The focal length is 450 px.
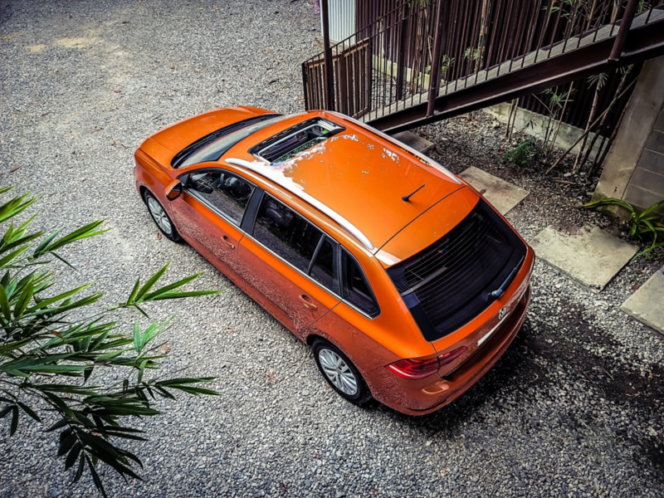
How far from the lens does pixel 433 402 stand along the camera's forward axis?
3166mm

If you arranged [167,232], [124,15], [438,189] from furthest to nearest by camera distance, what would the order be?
1. [124,15]
2. [167,232]
3. [438,189]

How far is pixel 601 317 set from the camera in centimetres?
425

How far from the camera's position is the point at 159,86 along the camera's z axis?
26.5 ft

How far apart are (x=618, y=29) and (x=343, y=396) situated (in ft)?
12.6

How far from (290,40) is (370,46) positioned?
4.20 meters

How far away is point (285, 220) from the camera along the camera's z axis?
357 centimetres

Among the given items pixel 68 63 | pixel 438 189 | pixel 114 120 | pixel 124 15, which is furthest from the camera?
pixel 124 15

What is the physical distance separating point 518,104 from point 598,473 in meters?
4.84

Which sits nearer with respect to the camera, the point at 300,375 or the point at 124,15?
the point at 300,375

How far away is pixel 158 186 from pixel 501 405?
391cm

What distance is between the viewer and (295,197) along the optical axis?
3.47 m

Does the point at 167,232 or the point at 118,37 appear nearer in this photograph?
the point at 167,232

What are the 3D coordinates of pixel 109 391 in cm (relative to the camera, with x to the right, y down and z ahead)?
(-191, 122, 390)

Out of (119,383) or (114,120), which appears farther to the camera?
(114,120)

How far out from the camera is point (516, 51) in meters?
5.41

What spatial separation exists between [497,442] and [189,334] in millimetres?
2843

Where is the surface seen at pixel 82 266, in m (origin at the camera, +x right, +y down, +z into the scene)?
(-2.77, 0.20, 5.04)

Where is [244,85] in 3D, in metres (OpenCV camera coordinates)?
(-1.55, -2.90, 8.03)

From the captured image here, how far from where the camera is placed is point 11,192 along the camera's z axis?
20.2 ft

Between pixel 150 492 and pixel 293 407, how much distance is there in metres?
1.20

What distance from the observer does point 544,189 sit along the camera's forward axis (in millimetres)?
5613

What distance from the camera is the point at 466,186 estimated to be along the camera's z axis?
11.5 feet
